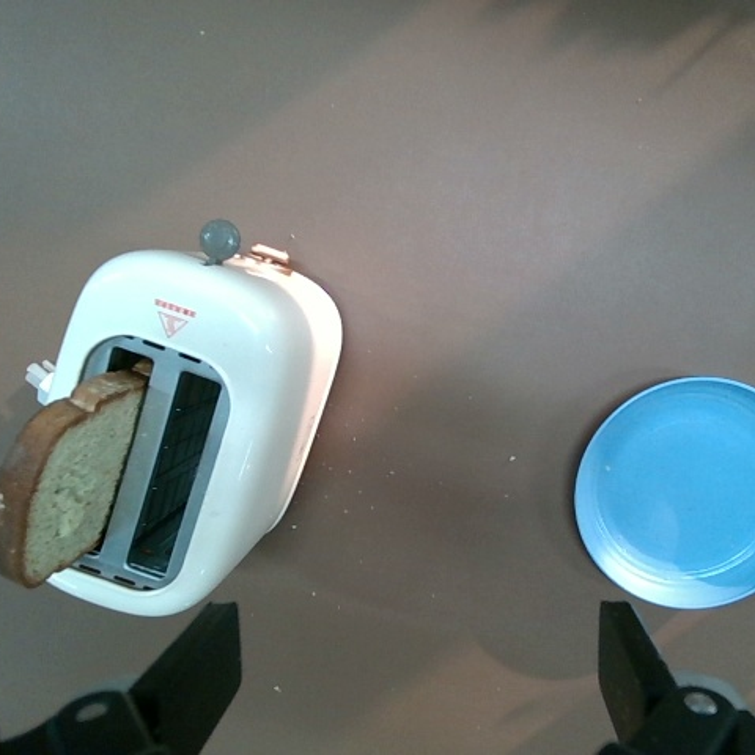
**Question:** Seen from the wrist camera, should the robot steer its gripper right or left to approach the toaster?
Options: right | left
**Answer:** left

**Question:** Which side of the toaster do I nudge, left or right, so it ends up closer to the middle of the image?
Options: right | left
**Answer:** left

